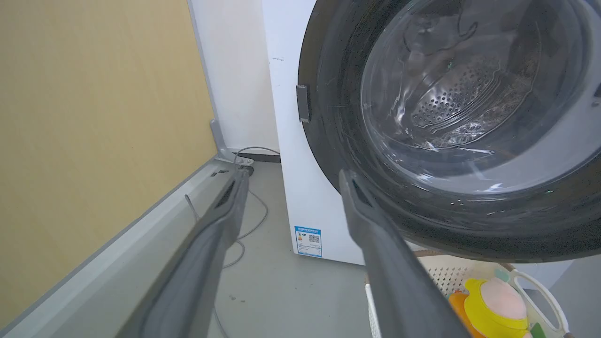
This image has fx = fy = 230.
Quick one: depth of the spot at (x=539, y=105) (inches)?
13.2 inches

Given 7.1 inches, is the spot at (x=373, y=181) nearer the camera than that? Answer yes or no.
no

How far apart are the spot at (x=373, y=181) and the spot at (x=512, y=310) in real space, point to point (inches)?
12.7 inches

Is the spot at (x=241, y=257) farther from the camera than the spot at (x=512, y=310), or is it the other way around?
the spot at (x=241, y=257)

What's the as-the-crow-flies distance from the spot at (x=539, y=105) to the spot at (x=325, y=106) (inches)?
13.2 inches

